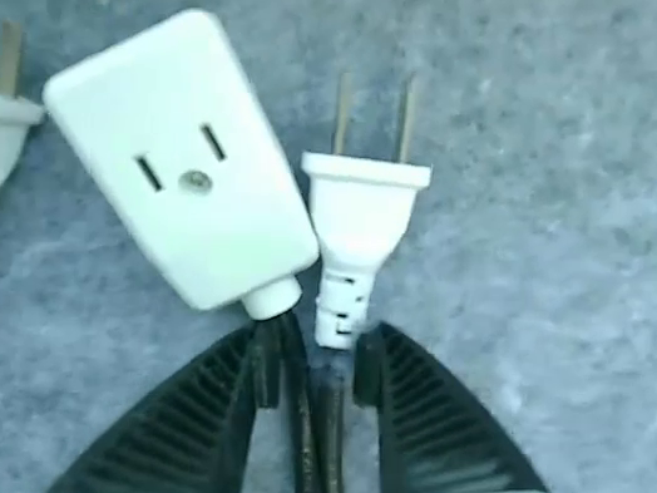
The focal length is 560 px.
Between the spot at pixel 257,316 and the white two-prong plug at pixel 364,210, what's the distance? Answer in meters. roughly 0.031m
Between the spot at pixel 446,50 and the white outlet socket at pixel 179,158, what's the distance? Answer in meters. roughly 0.057m
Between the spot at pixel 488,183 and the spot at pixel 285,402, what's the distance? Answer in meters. roughly 0.064m
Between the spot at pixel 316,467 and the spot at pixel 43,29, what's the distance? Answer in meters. roughly 0.110m
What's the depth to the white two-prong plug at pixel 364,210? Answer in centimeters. It's 10.5cm away.
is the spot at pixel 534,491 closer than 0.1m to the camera Yes.
